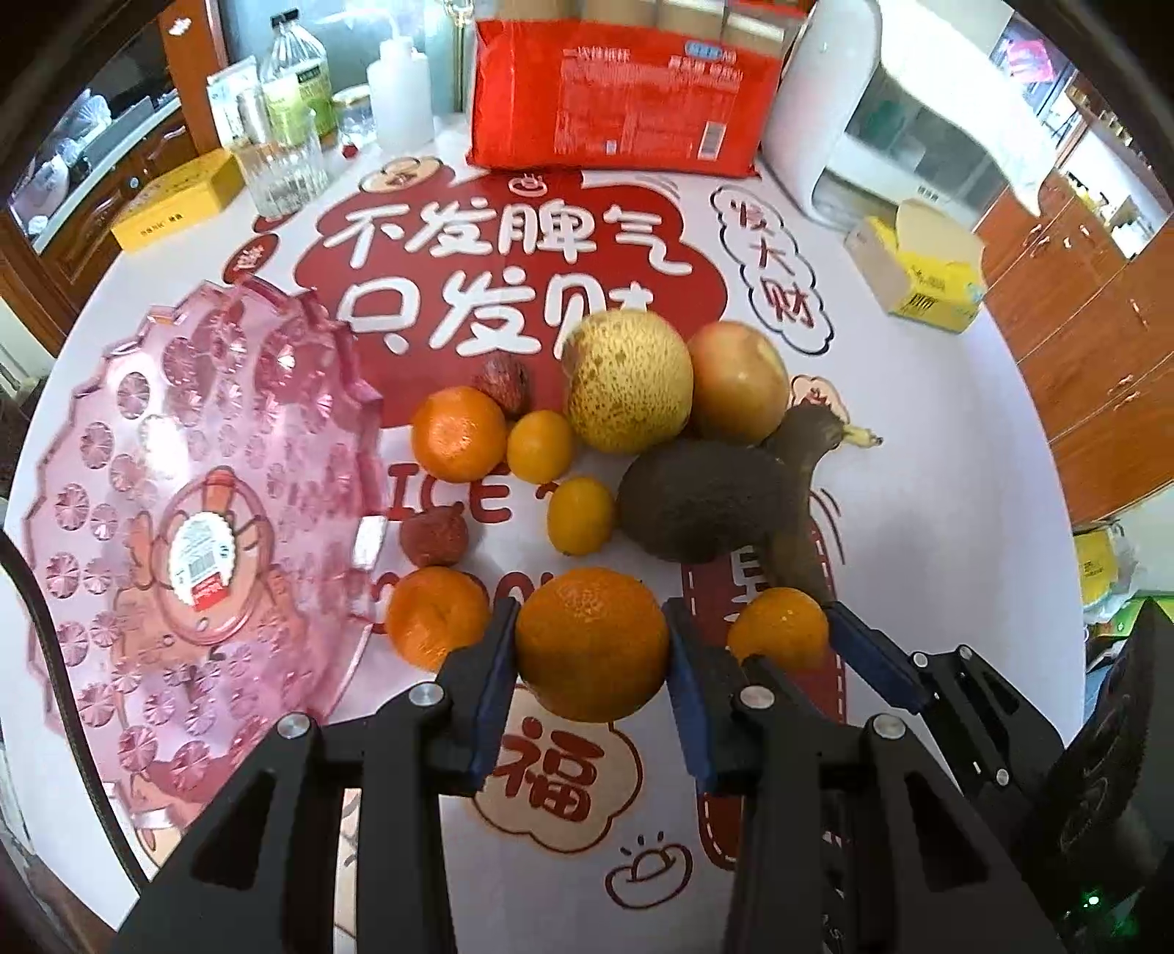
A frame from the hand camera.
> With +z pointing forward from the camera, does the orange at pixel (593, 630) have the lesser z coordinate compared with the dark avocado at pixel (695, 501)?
yes
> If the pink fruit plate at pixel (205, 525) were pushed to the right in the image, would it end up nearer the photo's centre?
yes
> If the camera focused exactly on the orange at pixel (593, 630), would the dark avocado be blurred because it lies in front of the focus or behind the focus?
behind the focus
